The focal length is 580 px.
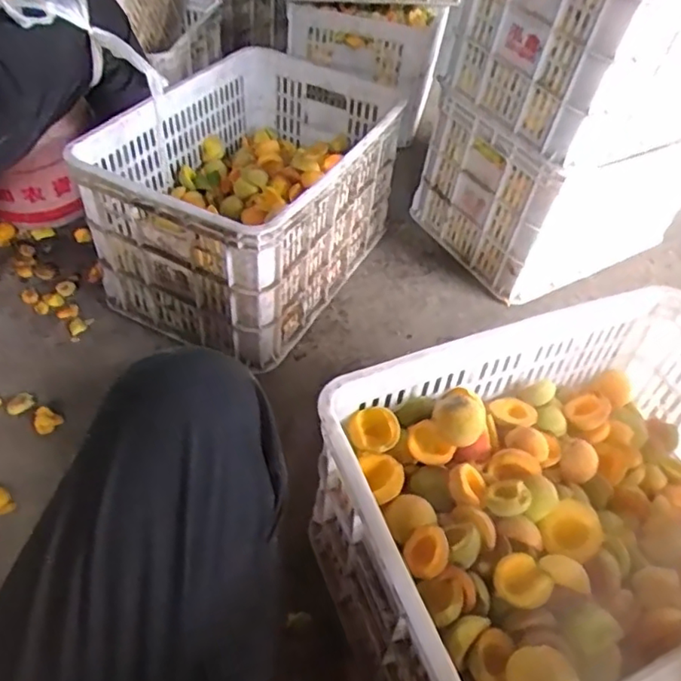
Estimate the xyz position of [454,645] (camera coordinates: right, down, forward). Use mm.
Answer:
(94, 252, 482)

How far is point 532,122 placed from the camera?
91.4 cm

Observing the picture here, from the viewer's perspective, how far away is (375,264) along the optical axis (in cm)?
114.7

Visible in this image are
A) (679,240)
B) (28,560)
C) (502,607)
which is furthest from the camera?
(679,240)

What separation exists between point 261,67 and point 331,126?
0.173 m

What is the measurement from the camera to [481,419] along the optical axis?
620 millimetres

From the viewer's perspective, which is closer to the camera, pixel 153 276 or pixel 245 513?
pixel 245 513

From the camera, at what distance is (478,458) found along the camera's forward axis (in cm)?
62.7

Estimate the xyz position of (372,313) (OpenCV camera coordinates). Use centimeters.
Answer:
(6.3, -5.5, 115.3)

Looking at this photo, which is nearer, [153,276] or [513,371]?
[513,371]

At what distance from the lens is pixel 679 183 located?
1.071 m

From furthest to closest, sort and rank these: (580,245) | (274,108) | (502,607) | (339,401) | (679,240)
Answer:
(679,240) → (274,108) → (580,245) → (339,401) → (502,607)

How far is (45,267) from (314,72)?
2.062 ft

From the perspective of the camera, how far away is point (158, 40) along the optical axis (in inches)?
50.24

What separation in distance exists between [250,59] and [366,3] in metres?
0.430

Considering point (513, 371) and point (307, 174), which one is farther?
point (307, 174)

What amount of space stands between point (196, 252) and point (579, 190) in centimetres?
62.2

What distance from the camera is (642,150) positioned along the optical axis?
37.29 inches

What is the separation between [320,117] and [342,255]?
0.320 meters

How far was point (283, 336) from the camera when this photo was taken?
0.920 meters

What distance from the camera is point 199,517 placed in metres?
0.383

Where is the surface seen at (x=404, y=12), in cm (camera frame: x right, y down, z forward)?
(15.2, -78.1, 138.3)

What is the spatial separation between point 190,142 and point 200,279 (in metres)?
0.318
